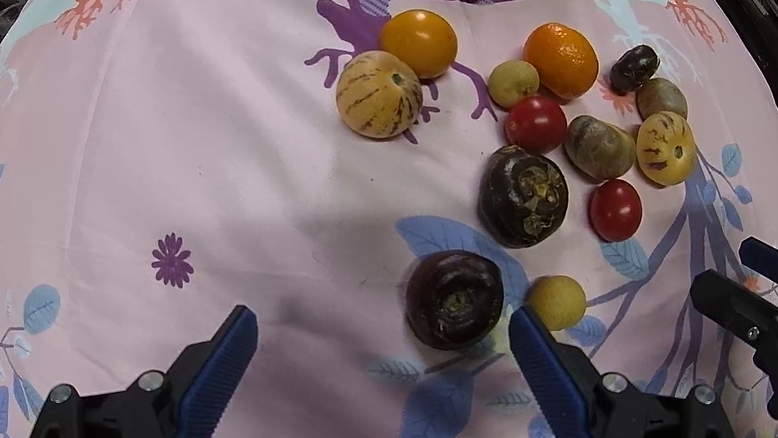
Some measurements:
With a dark bar growing down from the image's top, would the dark brown fruit at (454, 289) stay uncovered longer than the dark purple fruit at (637, 64)? -> Yes.
If sunlight bounced off a mirror at the dark brown fruit at (454, 289) and landed on the dark purple fruit at (637, 64), which way in the frame would the reflected light travel, left or right? -> Right.
A robot computes the horizontal offset from the dark brown fruit at (454, 289) to the dark purple fruit at (637, 64) in image pixels, with x increasing rightward. Is that offset positive or negative? -> Positive.
